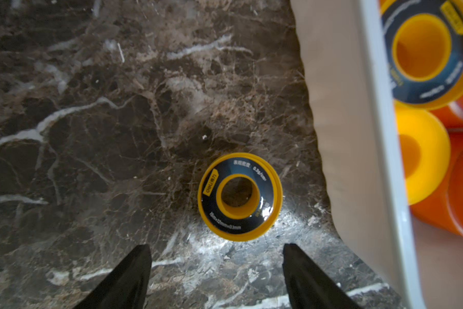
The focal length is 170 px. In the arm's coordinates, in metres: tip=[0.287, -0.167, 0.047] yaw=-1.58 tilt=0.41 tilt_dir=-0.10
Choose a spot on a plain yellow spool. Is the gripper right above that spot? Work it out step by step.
Plain yellow spool: pixel (418, 153)
Spot straight below the gripper: (214, 232)
Error right in the image: about 0.128 m
Error up in the image: about 0.050 m
Image right, in the arm's axes = (cos(yaw), sin(yaw)) = (cos(-1.58), sin(-1.58)) = (-0.009, -1.000)
Image up, in the arm's axes = (-sin(yaw), cos(yaw)) = (1.000, -0.009)
Move = error right * image right + error up * image up = 0.128 * (-0.009, -1.000) + 0.050 * (1.000, -0.009) = (0.049, -0.128) m
New position = tip + move = (0.287, -0.167) + (0.049, -0.128) = (0.336, -0.295) m
Length of the move = sqrt(0.049^2 + (-0.128)^2) = 0.137 m
Lined up (within 0.02 m)? 0.137 >= 0.02, so no
